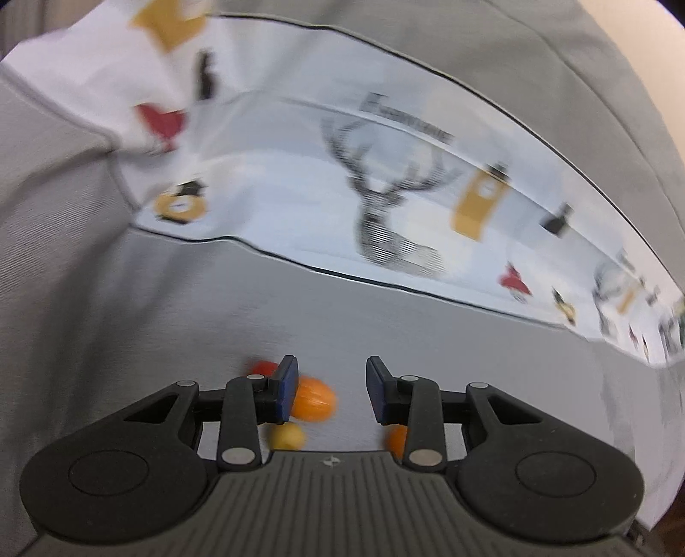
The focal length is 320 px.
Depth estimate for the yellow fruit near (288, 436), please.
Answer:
The z-distance from the camera to the yellow fruit near (288, 436) is 0.213 metres.
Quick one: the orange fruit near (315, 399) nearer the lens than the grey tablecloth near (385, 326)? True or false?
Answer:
True.
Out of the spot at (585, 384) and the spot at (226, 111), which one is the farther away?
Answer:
From the camera's viewpoint, the farther of the spot at (585, 384) and the spot at (226, 111) is the spot at (585, 384).
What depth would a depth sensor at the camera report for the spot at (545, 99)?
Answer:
Relative to the camera, the spot at (545, 99) sits at a depth of 0.309 metres.
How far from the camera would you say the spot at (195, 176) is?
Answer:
From the lens, the spot at (195, 176) is about 0.338 metres away.
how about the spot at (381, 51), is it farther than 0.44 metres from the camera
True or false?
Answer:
False.
